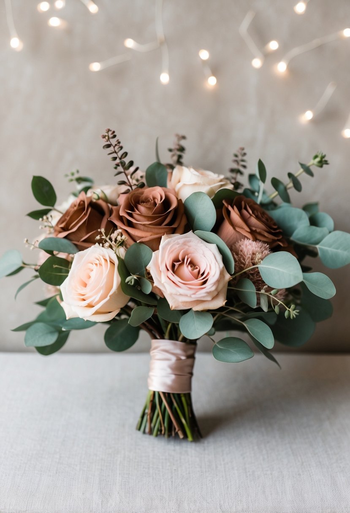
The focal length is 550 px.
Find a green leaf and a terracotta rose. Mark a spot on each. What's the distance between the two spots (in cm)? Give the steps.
Green leaf: at (130, 287), depth ≈ 60.4 cm
Terracotta rose: at (149, 215), depth ≈ 59.9 cm
Offset across the image ≈ 8.2 cm
Depth offset = 60.4 − 59.9 = 0.5 cm
Distance = √(offset across the image² + depth offset²) = √(8.2² + 0.5²) = 8.2 cm
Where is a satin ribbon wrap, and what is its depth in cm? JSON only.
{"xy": [171, 366], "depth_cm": 66.1}
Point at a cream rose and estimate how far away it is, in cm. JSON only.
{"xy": [189, 273], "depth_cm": 57.7}
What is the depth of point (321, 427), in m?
0.697
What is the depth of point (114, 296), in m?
0.600
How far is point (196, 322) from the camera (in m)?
0.593
